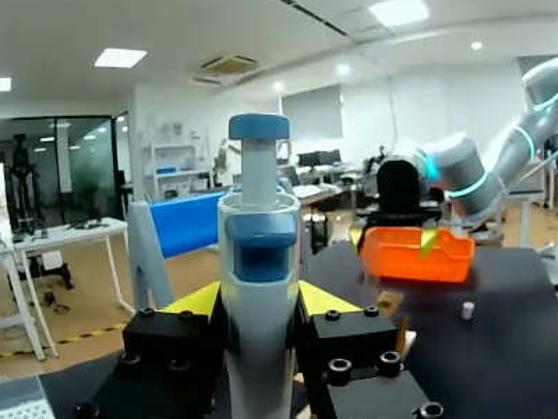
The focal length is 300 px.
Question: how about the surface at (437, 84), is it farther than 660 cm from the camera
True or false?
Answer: False.

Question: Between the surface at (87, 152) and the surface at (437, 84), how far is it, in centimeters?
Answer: 676.8

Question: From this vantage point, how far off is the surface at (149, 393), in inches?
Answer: 2.6

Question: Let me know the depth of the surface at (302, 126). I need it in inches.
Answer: 250.9

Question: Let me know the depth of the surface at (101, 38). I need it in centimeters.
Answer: 248.5

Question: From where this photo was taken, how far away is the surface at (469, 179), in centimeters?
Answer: 47.9

